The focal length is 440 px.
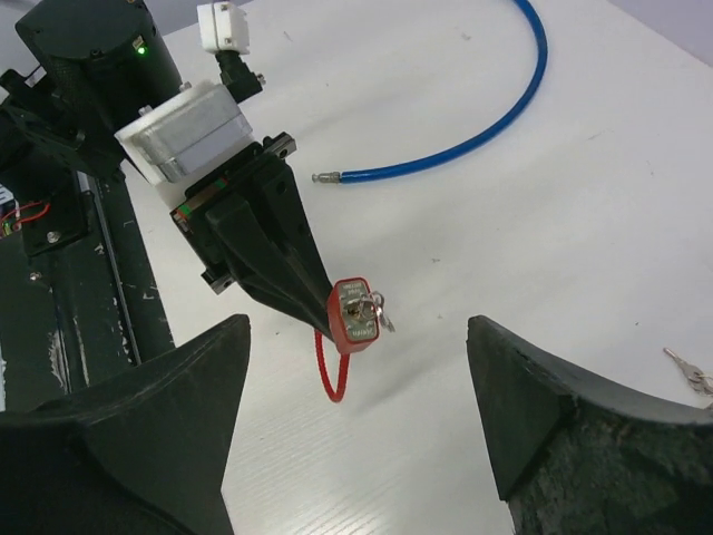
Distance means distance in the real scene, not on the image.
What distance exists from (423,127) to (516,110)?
111 mm

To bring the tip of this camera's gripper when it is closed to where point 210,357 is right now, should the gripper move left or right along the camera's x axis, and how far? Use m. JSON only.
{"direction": "left", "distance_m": 0.036}

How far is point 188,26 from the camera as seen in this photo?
737mm

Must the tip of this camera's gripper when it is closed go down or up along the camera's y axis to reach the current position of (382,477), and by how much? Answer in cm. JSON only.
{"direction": "down", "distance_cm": 14.6}

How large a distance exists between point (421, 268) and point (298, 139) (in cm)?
23.6

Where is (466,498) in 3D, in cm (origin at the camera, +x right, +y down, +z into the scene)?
(8.2, 17.5, 33.6)

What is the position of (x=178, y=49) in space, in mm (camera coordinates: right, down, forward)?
(-278, -341, 661)

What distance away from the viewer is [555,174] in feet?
1.556

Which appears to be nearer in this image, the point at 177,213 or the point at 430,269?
the point at 177,213

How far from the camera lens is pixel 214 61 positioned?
2.086 ft

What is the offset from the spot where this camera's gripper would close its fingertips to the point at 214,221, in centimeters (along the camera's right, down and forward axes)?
(-7.3, -4.4, 7.0)

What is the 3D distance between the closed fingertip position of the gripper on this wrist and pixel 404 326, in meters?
0.266

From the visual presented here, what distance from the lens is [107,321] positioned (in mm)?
444

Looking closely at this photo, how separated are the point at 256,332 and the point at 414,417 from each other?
0.553 ft

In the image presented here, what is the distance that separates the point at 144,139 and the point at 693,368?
43.3 cm

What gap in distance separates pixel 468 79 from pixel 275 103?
0.254 m

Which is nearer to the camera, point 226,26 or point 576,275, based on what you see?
point 226,26

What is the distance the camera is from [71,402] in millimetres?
76

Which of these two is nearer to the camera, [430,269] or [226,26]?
[226,26]

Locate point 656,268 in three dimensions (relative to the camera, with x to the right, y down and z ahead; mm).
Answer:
(281, -4, 410)

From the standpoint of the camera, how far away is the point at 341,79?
58.7 centimetres

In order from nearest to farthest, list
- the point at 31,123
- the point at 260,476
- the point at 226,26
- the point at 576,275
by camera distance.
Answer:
the point at 226,26 → the point at 31,123 → the point at 260,476 → the point at 576,275

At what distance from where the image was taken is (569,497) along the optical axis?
0.246 ft

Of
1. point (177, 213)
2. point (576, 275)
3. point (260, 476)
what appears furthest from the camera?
point (576, 275)

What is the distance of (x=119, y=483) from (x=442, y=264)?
390 millimetres

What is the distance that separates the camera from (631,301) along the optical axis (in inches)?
15.63

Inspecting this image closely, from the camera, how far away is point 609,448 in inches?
2.46
